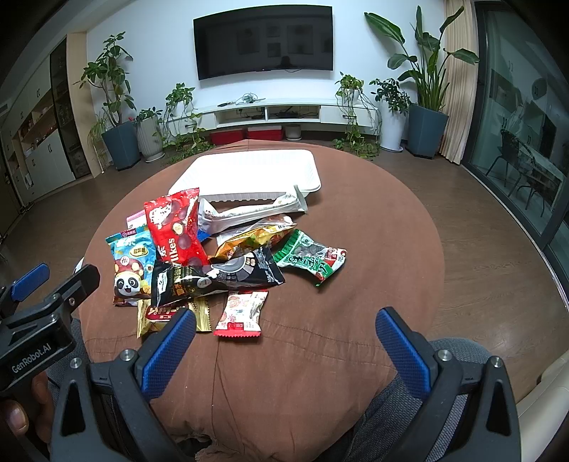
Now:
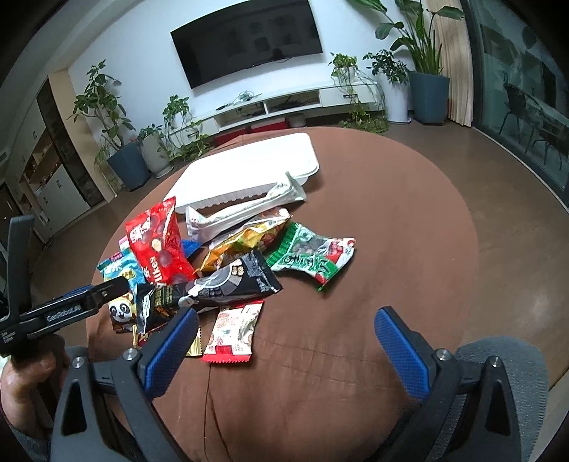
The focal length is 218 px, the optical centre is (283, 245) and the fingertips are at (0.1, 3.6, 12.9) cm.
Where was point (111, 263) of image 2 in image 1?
[123, 238]
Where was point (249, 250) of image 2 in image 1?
[259, 246]
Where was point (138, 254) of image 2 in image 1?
[156, 233]
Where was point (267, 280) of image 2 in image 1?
[272, 273]
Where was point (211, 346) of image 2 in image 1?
[223, 323]
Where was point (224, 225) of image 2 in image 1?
[235, 221]
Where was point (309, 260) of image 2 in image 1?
[311, 261]
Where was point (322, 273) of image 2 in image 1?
[321, 272]
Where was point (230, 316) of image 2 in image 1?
[240, 299]
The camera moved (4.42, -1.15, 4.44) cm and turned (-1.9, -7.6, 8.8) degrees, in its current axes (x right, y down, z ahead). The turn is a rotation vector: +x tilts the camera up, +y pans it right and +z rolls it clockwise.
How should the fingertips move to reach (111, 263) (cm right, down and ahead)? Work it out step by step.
In image 1: (123, 238)
Lens distortion: too large to triangulate
Depth by eye ≈ 22.3 cm
Right of the camera ≈ -22.9 cm
Down from the camera ≈ 2.4 cm
Offset = (right, down, depth) − fingertips = (-22.9, 2.4, 22.3) − (0.1, 3.6, 12.9) = (-23.0, -1.2, 9.4) cm
Between the fingers? no
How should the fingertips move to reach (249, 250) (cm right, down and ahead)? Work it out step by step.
In image 1: (259, 246)
Lens distortion: small
Without the rotation = (259, 246) rotated by (1.9, 7.6, -8.8) degrees = (288, 240)
Disparity in x = 288 − 249 = 39 px
Pixels from centre = 288 − 283 = 5 px
Depth = (focal length × move right − pixels from centre × move ahead) ÷ disparity = (218 × 4.42 − 5 × 4.44) ÷ 39 = (963.56 − 22.2) ÷ 39 = 941.36 ÷ 39 = 24.1 cm
Right of the camera = (x − centre x) × depth ÷ focal length = (249 − 283) × 24.1 ÷ 218 = -3.8 cm
Down from the camera = (y − centre y) × depth ÷ focal length = (250 − 245) × 24.1 ÷ 218 = 0.6 cm
Offset = (right, down, depth) − fingertips = (-3.8, 0.6, 24.1) − (0.1, 3.6, 12.9) = (-3.9, -3.0, 11.2) cm
Between the fingers? no
